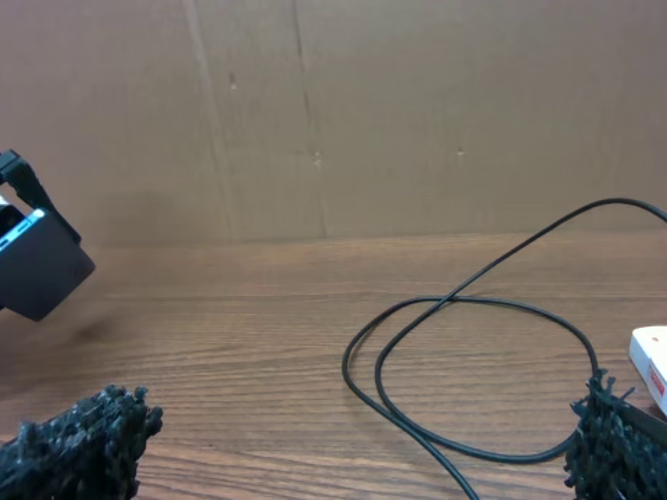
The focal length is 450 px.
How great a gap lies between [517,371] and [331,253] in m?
0.314

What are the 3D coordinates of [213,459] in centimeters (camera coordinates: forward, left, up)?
(33.0, 8.6, -15.0)

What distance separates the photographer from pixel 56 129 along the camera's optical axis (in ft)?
2.277

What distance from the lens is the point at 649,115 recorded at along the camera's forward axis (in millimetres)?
511

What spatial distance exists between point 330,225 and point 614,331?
39.2cm

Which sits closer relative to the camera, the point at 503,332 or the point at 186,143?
the point at 503,332

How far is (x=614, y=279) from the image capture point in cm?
46.5

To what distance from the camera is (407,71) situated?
554 mm

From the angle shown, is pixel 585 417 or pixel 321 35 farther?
pixel 321 35

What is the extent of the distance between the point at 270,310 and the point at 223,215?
0.241m

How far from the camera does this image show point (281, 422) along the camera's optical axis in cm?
35.2

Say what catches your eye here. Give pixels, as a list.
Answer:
- cable (481, 300)

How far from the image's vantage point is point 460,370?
0.375 m

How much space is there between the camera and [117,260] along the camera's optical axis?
2.303 ft

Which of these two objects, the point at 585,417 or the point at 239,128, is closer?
the point at 585,417

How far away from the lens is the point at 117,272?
658mm

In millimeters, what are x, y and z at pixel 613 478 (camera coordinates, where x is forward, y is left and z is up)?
(80, -52, -43)

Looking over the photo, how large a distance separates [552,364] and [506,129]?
315mm
